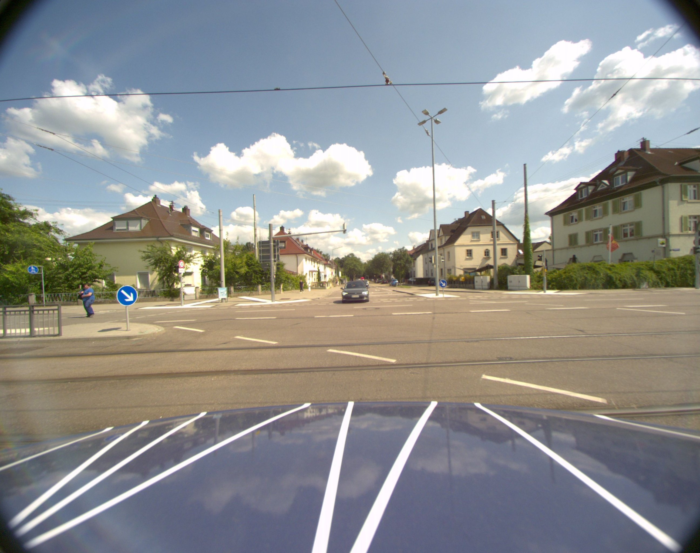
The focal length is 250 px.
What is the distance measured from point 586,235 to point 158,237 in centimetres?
4925

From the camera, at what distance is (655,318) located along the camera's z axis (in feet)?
24.7

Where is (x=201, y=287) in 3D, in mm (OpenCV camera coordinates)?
(-14857, 835, 24296)

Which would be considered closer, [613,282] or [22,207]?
[613,282]

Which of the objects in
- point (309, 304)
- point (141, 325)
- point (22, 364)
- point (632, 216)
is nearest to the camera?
point (22, 364)

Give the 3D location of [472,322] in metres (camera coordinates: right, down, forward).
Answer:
(3.85, 1.36, 7.80)

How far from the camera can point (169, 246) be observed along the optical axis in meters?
24.6

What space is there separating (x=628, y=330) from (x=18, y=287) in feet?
116

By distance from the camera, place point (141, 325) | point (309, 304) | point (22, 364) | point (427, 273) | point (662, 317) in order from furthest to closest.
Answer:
point (427, 273) → point (309, 304) → point (141, 325) → point (662, 317) → point (22, 364)

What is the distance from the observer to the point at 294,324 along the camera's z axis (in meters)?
8.61

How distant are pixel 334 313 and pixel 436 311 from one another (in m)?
4.44

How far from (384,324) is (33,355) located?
8.99 m

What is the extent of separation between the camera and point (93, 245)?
22.1m

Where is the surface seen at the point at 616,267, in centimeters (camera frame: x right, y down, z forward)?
(2181, -92, 2024)

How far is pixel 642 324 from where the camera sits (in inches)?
266

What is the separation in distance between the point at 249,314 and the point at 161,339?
526 cm

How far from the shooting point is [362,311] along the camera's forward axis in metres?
10.9

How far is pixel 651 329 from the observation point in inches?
251

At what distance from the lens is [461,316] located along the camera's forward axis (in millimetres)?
8821

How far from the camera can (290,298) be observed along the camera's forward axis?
2416 cm

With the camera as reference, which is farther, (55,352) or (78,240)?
(78,240)

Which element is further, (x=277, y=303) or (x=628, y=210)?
(x=628, y=210)

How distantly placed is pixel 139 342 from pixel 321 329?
4.87 m
